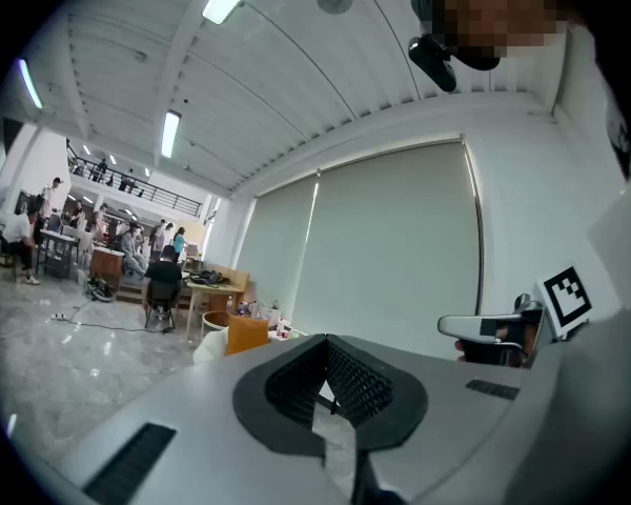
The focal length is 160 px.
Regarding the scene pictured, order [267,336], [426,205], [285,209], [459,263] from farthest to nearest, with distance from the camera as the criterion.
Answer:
[285,209] > [267,336] > [426,205] > [459,263]

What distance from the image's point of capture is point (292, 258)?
80.10 inches

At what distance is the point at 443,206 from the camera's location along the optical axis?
3.451ft

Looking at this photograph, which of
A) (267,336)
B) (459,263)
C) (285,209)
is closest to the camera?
(459,263)

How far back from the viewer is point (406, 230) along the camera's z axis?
1.223m

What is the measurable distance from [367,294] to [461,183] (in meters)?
1.250

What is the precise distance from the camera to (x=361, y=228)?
1.508m

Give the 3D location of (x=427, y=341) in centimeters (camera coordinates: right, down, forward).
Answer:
(81.1, 65.2, 92.0)

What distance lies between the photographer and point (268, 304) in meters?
2.147

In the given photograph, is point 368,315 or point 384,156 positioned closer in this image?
point 368,315

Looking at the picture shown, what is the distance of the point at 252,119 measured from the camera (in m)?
1.616

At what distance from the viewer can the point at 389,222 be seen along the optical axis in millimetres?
1339

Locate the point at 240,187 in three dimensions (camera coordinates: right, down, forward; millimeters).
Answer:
(-1688, -1447, 3270)

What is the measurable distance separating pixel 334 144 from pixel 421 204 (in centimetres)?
125.2

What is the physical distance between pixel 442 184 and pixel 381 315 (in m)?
1.235

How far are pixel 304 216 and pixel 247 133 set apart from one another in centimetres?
147.1

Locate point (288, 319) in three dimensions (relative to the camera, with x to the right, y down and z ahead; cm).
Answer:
(-33.9, 83.4, 189.4)

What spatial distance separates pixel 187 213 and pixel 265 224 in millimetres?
6111

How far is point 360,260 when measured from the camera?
1.437m

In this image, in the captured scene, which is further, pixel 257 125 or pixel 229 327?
pixel 257 125

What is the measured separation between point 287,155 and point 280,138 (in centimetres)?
30.0

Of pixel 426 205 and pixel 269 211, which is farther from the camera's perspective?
pixel 269 211

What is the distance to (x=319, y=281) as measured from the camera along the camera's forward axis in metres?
1.675
